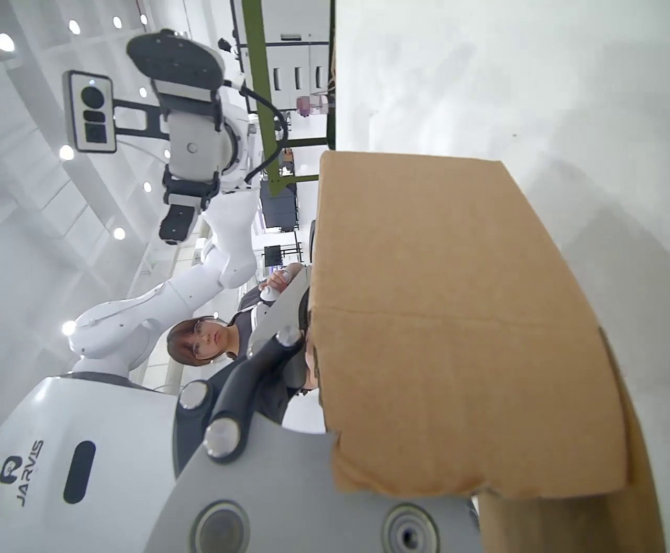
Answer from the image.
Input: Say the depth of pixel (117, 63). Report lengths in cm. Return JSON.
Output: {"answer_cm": 463.7}
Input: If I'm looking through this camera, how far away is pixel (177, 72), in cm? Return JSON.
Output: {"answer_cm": 15.6}
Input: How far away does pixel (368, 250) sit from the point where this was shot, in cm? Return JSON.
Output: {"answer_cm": 7.6}
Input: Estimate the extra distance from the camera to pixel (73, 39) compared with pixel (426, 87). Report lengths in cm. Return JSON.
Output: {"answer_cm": 343.1}
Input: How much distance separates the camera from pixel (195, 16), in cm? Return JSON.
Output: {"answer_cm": 508.1}
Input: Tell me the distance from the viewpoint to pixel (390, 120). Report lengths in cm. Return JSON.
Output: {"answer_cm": 28.7}
